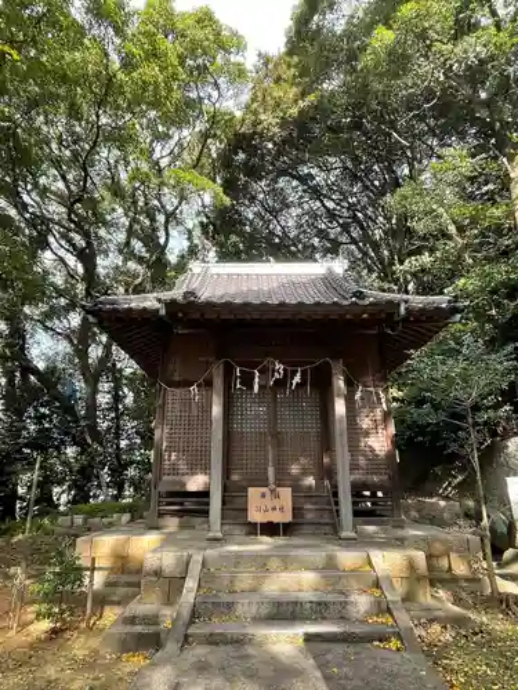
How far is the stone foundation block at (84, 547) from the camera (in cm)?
615.8
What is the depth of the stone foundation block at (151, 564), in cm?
515.2
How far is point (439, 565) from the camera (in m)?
5.945
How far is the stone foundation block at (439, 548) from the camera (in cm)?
597.3
